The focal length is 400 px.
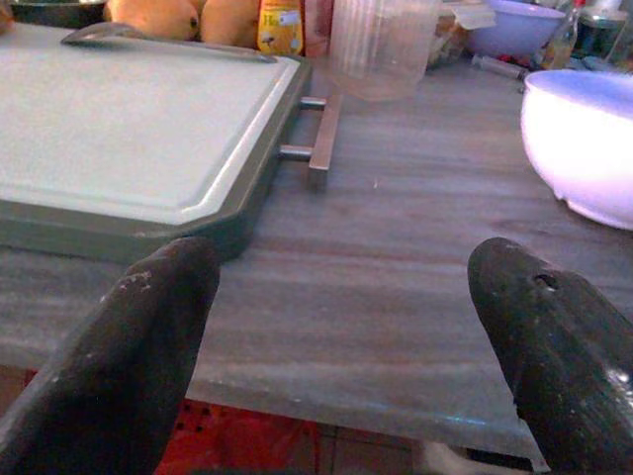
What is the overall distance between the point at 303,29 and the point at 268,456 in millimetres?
435

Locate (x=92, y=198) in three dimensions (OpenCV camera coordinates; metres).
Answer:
(-0.098, -0.017, 0.169)

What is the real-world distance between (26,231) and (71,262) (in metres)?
0.021

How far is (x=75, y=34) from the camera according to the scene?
0.344m

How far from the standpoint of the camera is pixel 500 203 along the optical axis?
0.791 ft

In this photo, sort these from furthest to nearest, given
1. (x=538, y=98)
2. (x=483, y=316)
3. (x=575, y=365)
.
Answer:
(x=538, y=98)
(x=483, y=316)
(x=575, y=365)

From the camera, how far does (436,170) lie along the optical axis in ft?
0.871

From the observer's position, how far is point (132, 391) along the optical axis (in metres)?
0.060

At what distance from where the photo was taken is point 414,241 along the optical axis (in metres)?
0.203

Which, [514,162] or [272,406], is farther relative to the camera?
[514,162]

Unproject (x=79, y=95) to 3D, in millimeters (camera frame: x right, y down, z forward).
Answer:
(-159, -92, 258)

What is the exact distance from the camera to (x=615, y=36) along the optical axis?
21.95 inches

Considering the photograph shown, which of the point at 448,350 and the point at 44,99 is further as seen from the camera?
the point at 44,99

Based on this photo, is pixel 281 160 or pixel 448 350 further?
pixel 281 160

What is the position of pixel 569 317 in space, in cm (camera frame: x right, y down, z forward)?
(4.0, 1.3, 6.5)

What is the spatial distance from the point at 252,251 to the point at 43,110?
16.3cm

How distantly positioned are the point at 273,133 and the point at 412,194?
91 mm

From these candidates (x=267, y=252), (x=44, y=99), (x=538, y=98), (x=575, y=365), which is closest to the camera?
(x=575, y=365)

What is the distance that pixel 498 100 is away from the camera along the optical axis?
403mm

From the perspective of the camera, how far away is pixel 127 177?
0.184m

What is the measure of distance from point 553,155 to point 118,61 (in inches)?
12.68

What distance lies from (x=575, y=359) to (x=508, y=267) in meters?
0.027

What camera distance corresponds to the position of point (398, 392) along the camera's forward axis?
0.139 m
